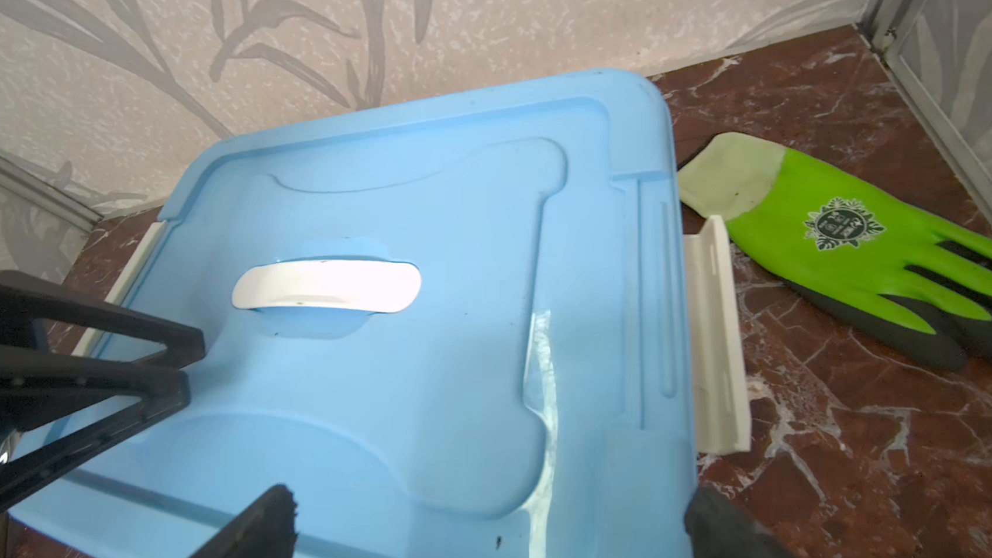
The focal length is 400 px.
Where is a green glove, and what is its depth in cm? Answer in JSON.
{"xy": [919, 281], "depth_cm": 25.6}
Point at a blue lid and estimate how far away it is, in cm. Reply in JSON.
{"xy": [471, 430], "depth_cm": 14.3}
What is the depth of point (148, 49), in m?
0.483
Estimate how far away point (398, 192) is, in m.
0.215
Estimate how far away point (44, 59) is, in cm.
49.6
